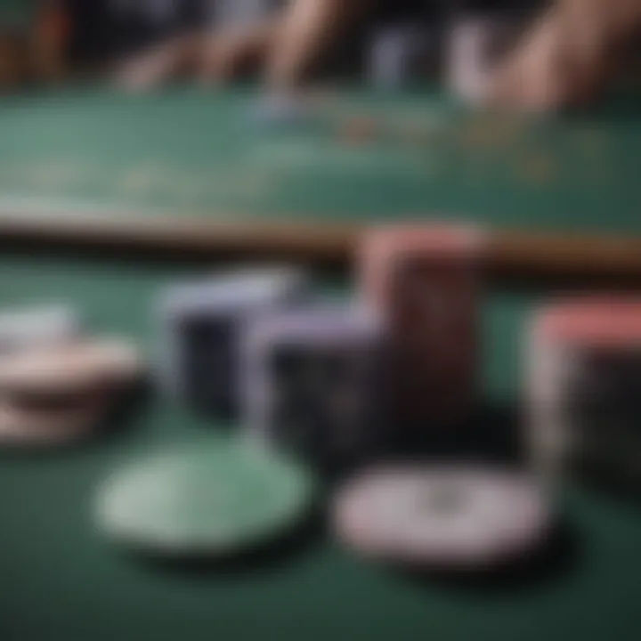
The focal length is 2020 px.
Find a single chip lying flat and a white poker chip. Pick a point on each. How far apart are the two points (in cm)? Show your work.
Single chip lying flat: at (203, 499), depth ≈ 36.5 cm
White poker chip: at (442, 515), depth ≈ 35.4 cm
Gap across the image ≈ 4.3 cm
Depth gap = 36.5 - 35.4 = 1.1 cm
Distance = √(gap across the image² + depth gap²) = √(4.3² + 1.1²) = 4.4 cm
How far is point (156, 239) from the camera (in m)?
0.536
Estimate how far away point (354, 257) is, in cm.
51.6
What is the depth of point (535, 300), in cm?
48.4
